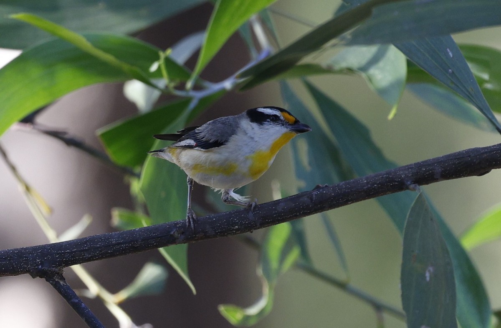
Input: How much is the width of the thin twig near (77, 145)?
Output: Around 5 mm.
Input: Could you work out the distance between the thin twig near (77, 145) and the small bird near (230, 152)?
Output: Around 108 mm.
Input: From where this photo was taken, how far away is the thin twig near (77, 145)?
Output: Around 458 mm.
